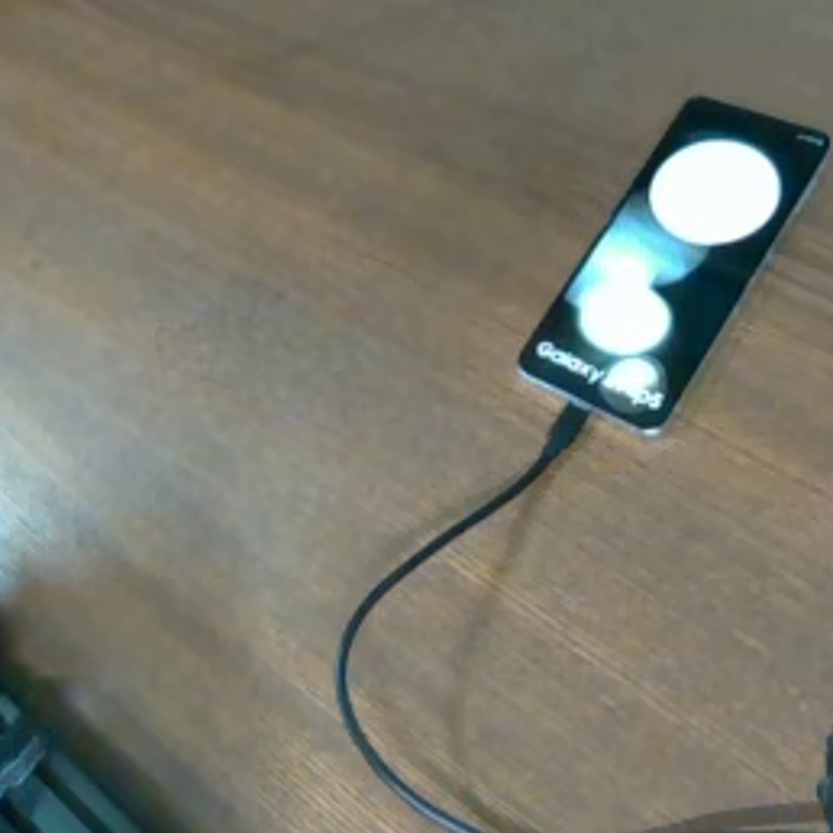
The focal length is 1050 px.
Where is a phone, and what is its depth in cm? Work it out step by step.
Pixel: (631, 327)
Endpoints: (610, 214), (741, 296)
Span in pixels = √((741 - 610)² + (296 - 214)²) = 155 px
True span ≈ 7.0 cm
Distance = focal length · true span / span in pixels = 1050 · 7.0 / 155 = 47.4 cm
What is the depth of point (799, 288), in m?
0.444
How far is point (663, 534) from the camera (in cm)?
41.2
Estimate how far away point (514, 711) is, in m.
0.397
